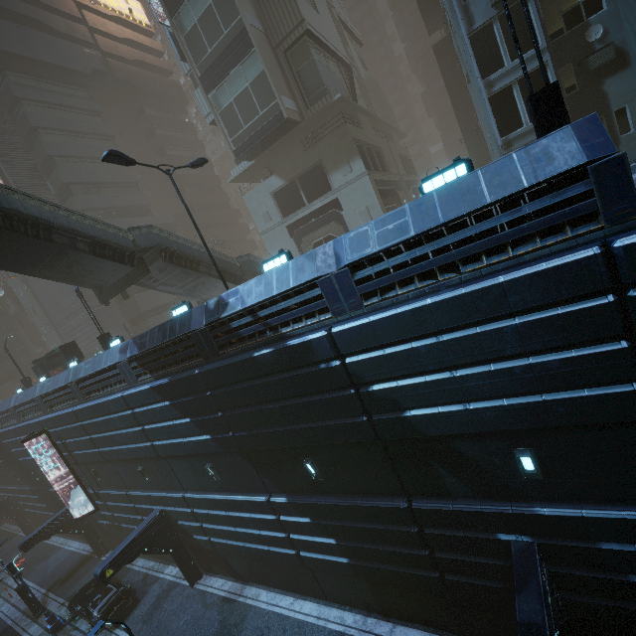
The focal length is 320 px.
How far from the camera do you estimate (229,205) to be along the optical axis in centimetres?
5491

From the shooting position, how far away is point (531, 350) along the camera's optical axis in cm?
666

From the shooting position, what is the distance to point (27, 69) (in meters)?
33.7

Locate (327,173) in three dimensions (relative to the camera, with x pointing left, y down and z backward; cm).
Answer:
(-79, -1212, -2666)

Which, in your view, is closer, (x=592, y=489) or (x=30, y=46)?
(x=592, y=489)

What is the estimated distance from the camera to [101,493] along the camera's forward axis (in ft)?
69.4

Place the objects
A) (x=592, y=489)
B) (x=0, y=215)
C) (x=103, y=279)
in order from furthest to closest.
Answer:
(x=103, y=279) → (x=0, y=215) → (x=592, y=489)

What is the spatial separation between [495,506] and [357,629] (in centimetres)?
900

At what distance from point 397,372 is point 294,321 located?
3507mm

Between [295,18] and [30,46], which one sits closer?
[295,18]

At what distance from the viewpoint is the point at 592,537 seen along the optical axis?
24.7 ft

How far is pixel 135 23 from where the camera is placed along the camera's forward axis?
47188 millimetres

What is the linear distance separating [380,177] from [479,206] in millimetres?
23921

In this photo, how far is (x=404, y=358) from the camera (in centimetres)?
799

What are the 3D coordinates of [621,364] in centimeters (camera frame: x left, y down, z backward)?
(-579, 88, -606)

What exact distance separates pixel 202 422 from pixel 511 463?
1082 cm

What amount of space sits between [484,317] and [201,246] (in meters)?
17.5

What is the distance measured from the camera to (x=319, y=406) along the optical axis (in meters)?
9.85

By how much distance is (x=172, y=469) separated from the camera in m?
16.1

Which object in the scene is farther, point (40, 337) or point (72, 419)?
point (40, 337)

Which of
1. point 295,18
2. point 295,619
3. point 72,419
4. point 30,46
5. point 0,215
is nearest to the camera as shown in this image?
point 0,215

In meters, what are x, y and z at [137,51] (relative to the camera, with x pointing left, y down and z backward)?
(26.11, -38.62, -46.03)

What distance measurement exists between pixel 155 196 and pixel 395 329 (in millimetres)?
54152
